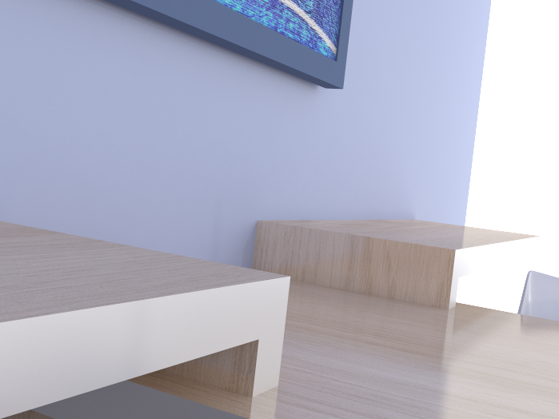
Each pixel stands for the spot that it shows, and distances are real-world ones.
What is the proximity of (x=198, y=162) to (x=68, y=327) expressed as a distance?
0.96 m

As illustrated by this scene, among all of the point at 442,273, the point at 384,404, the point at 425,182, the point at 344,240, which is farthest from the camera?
the point at 425,182

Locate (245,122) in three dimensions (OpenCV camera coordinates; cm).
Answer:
(-8, -19, 157)

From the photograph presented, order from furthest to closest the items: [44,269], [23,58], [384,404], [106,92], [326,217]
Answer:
[326,217] → [106,92] → [23,58] → [384,404] → [44,269]

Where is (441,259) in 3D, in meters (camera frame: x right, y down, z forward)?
(0.33, 0.10, 1.48)

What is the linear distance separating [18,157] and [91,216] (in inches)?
7.5

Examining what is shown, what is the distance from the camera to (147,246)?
1306mm

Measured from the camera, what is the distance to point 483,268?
1748mm

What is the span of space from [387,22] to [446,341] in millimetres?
1409

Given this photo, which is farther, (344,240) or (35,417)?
(344,240)

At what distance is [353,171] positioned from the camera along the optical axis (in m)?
2.18

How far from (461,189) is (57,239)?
9.38 ft

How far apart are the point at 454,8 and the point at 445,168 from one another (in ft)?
2.22

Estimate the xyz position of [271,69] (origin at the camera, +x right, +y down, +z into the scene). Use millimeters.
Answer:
(-19, -326, 1648)

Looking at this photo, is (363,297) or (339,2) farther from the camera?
(339,2)

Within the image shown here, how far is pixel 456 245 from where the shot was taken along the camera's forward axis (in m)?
1.59

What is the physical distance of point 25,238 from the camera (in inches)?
32.8

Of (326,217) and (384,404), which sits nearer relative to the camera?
(384,404)

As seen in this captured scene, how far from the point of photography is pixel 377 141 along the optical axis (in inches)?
92.2

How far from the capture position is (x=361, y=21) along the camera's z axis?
210 cm

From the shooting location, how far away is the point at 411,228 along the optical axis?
6.97 feet

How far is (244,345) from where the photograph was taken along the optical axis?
2.44 ft

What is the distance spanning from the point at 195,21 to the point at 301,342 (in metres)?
0.59
